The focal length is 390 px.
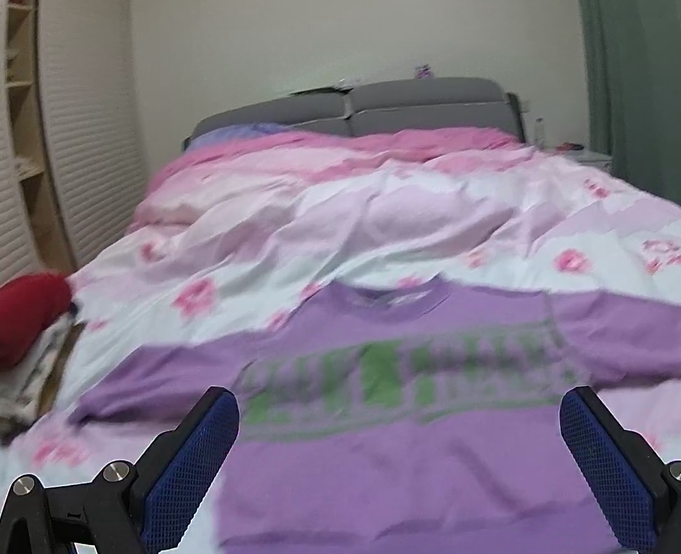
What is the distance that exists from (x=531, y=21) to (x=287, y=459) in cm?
261.7

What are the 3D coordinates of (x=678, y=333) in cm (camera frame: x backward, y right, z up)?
(-33.8, 40.6, -7.0)

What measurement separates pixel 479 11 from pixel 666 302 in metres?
2.279

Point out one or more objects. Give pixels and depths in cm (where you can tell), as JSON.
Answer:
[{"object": "floral bedcover", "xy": [404, 229], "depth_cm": 59.2}, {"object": "purple sweatshirt", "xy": [404, 457], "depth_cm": 30.3}, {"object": "red garment", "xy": [2, 324]}]

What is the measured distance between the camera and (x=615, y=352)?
1.123 ft

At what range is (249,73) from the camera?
7.003 feet

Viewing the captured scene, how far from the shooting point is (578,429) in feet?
0.281

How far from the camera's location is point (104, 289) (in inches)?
28.39

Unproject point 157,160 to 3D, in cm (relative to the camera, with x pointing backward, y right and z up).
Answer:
(-234.3, -125.4, 76.7)

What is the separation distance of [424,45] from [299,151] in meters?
1.458

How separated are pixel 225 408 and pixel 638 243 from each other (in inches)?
27.47

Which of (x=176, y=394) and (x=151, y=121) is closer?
(x=176, y=394)

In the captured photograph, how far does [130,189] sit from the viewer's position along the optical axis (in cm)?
215.4

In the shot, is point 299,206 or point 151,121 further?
point 151,121

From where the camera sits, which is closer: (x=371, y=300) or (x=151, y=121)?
(x=371, y=300)

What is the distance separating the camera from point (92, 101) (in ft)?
5.612

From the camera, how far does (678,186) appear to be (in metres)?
1.329

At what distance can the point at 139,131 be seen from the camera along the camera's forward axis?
7.406ft
